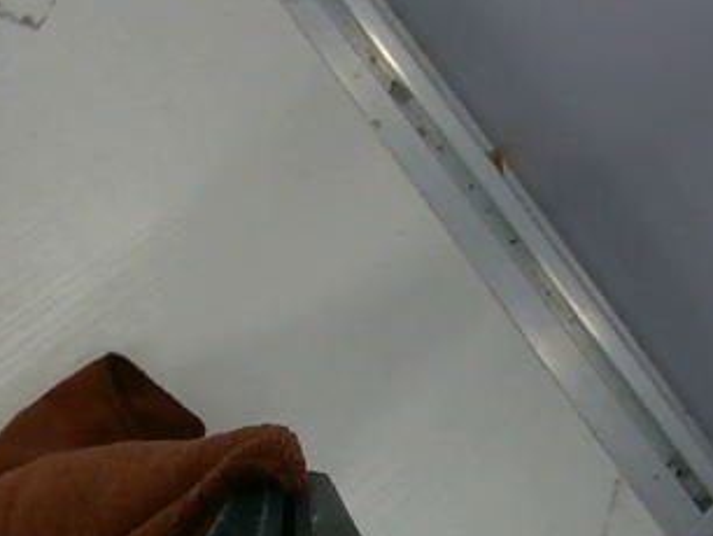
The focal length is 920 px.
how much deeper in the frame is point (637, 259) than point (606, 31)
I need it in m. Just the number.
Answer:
0.065
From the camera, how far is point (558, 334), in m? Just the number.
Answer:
0.411
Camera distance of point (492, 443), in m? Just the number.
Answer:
0.379
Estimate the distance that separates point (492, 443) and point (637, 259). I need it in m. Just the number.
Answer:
0.102
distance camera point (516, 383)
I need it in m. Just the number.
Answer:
0.385
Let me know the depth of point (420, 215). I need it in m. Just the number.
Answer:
0.383
